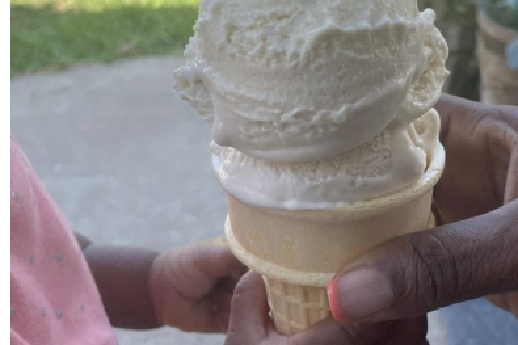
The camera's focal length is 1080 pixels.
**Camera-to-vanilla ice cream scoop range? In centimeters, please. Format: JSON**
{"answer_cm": 24.1}

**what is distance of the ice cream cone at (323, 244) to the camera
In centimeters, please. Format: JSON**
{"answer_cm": 25.9}

